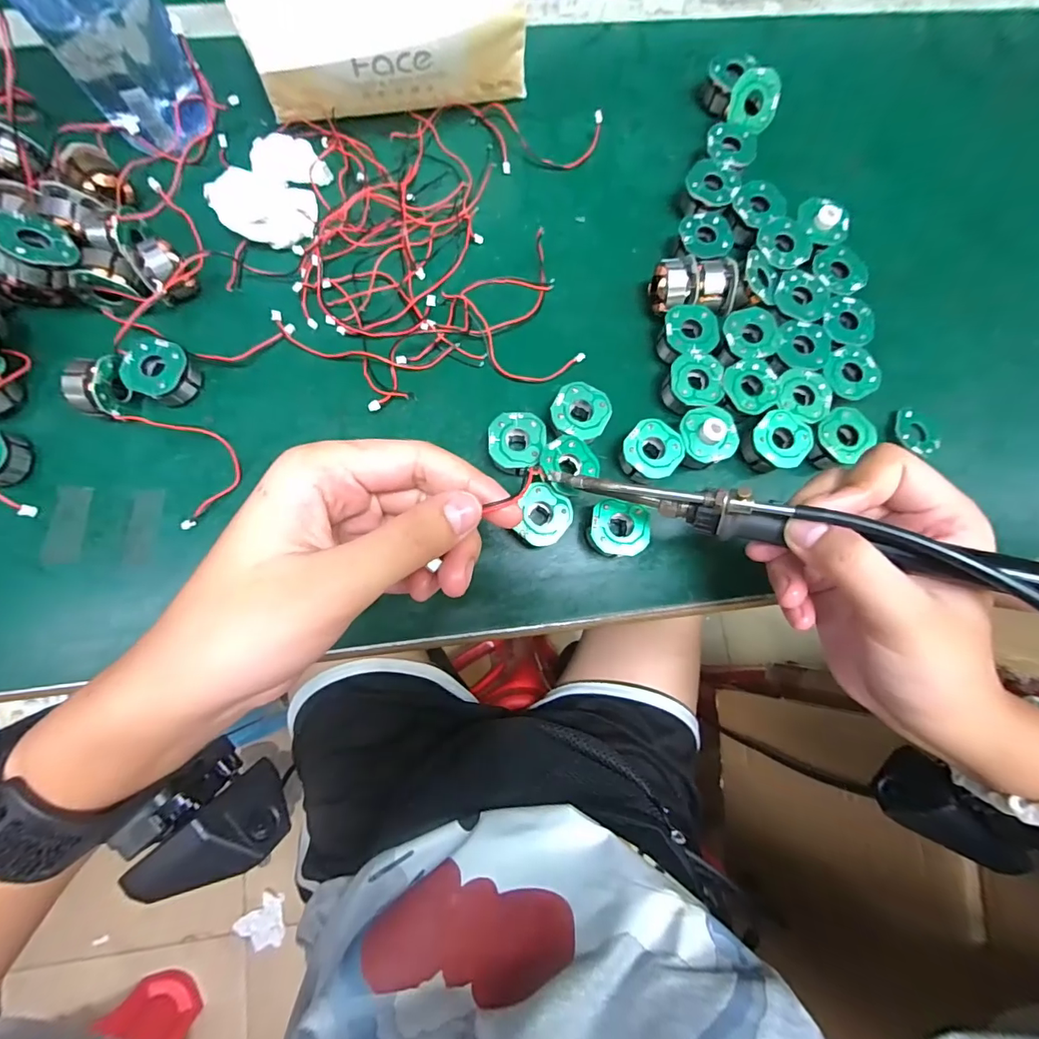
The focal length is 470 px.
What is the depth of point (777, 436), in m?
0.253
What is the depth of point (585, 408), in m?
0.248
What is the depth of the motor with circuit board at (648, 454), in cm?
25.6
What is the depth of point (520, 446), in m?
0.241
